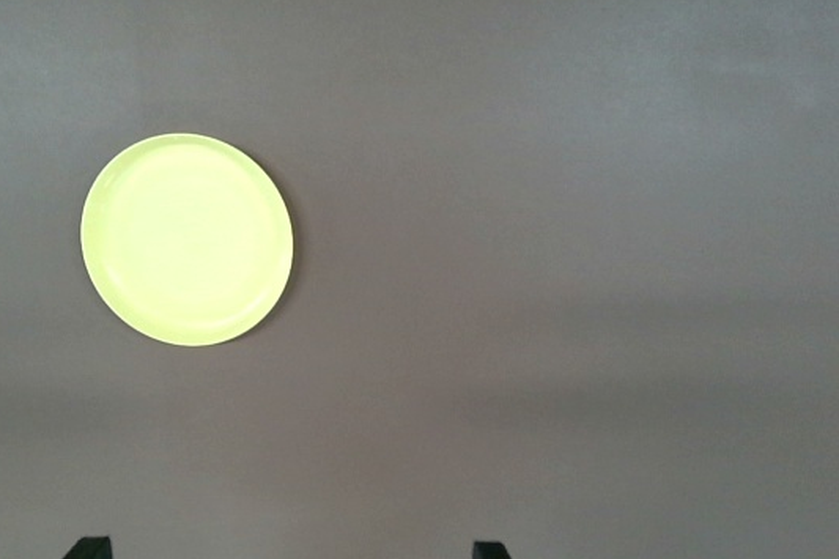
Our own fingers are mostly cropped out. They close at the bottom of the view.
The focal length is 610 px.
Gripper-view vertical move to the yellow plate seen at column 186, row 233 = up
required lateral move for the yellow plate = left
camera range to the yellow plate (centimeters) = 54.5
